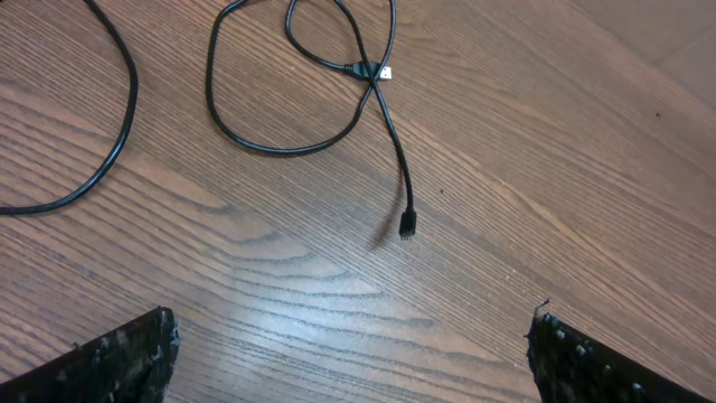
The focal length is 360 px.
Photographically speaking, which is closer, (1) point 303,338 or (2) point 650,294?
(1) point 303,338

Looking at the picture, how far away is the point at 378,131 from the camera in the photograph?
33.5cm

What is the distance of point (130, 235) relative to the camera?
0.778 feet

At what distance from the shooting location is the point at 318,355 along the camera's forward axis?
252mm

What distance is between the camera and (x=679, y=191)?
0.469 m

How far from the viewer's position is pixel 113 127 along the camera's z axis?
0.256 m

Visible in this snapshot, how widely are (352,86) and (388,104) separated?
38 millimetres

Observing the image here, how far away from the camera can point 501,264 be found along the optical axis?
0.331 meters

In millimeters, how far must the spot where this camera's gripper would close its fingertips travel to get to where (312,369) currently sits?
175

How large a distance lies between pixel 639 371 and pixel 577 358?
0.012 m

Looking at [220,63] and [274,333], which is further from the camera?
[220,63]

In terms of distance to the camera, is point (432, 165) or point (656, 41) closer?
point (432, 165)

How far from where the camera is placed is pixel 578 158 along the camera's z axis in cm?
42.1

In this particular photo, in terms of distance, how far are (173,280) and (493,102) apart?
1.172 feet

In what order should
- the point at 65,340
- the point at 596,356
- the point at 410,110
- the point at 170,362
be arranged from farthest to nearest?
the point at 410,110, the point at 65,340, the point at 170,362, the point at 596,356

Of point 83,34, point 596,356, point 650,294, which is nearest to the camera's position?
point 596,356

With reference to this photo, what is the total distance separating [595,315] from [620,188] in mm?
169

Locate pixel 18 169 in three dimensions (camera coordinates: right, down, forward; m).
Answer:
(-0.215, -0.021, 0.228)

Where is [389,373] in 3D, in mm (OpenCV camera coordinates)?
(23, 125, 264)

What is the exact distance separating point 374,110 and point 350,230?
0.121 metres

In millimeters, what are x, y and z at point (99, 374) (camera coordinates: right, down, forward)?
(-48, 32, 67)

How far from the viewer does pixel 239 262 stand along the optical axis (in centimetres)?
25.5

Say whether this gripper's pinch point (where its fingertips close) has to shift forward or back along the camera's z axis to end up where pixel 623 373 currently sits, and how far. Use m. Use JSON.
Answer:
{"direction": "back", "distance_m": 0.031}

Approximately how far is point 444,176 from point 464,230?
0.054m

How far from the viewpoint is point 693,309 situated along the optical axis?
40.1 centimetres

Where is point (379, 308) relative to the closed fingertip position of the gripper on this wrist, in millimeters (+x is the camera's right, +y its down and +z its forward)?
(17, 47, 183)

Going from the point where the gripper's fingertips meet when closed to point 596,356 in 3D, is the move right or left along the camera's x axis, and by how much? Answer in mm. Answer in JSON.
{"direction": "right", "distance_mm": 48}
